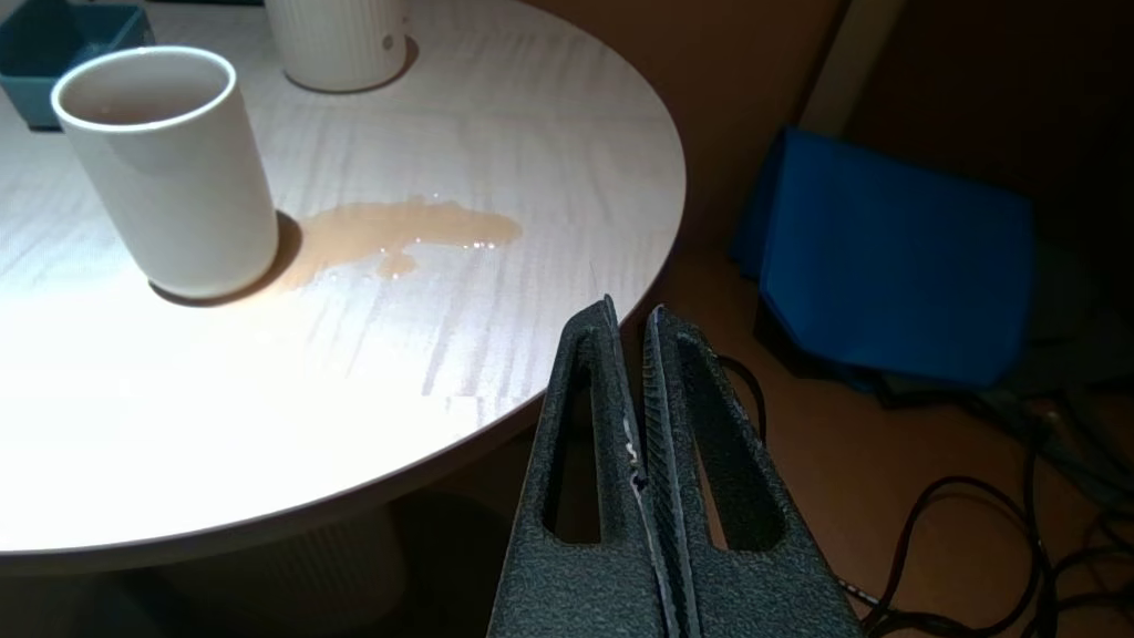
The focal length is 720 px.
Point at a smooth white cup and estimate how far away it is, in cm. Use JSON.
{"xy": [154, 148], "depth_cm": 28.3}
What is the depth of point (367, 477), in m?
0.290
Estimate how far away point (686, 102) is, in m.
0.814
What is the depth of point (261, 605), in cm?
76.1
